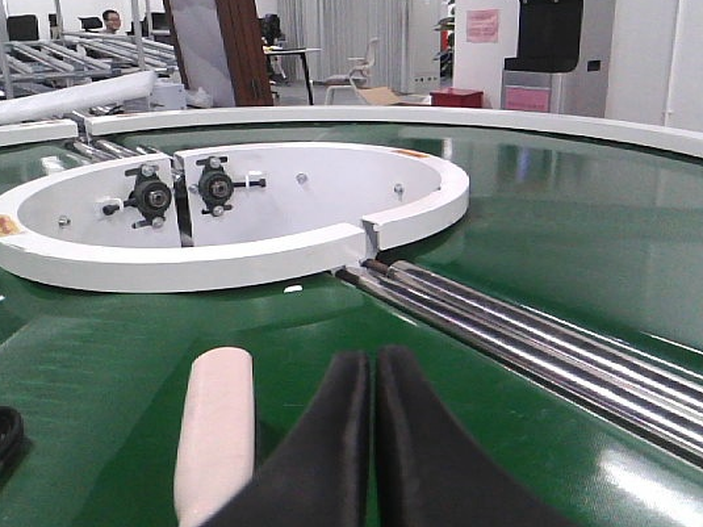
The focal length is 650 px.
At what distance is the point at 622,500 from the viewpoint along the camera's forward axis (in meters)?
0.362

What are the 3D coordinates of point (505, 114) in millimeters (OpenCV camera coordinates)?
(367, -355, 1530)

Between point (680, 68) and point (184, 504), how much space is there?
346.7 cm

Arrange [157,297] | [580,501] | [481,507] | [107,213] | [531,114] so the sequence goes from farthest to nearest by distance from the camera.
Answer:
1. [531,114]
2. [107,213]
3. [157,297]
4. [580,501]
5. [481,507]

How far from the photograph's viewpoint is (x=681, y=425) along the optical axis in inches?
16.62

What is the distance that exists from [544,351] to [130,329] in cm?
34.9

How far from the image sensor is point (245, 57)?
2.015 meters

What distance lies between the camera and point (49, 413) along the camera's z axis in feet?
1.515

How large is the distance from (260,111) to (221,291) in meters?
1.157

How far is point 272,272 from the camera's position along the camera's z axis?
25.43 inches

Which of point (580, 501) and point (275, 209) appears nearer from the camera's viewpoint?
point (580, 501)

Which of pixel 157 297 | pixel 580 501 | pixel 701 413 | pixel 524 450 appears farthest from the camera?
pixel 157 297

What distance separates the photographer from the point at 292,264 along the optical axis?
65.3 centimetres

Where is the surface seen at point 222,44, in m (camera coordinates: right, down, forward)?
(-0.399, -0.683, 2.006)

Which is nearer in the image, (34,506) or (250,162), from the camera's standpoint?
(34,506)

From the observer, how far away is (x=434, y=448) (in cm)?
8.3

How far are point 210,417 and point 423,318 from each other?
0.893 feet

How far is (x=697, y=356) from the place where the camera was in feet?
1.650

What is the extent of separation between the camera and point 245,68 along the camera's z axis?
6.654 feet

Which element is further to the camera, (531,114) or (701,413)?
(531,114)

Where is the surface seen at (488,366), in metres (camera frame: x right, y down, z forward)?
(0.105, 0.078, 0.499)

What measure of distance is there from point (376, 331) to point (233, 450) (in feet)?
0.821

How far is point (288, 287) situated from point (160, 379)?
184 mm
